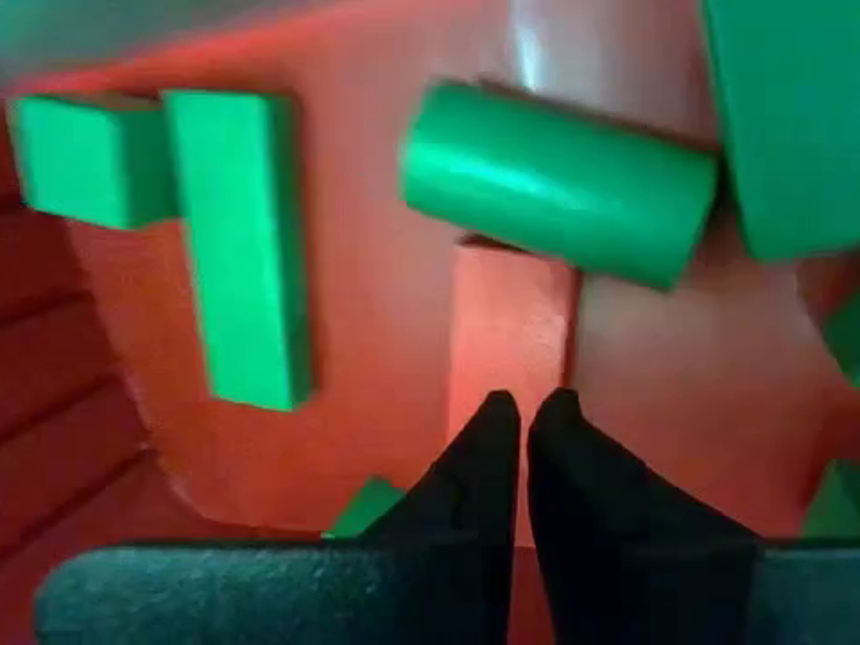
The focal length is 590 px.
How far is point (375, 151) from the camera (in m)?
0.16
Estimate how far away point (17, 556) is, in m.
0.18
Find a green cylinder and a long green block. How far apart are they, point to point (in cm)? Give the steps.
Green cylinder: pixel (563, 185), depth: about 12.6 cm
Long green block: pixel (233, 142), depth: about 15.4 cm
Offset across the image: about 8.5 cm
Depth offset = 15.4 - 12.6 = 2.8 cm
Distance = sqrt(offset across the image^2 + depth offset^2) = sqrt(8.5^2 + 2.8^2) = 8.9 cm
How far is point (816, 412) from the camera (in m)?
0.15
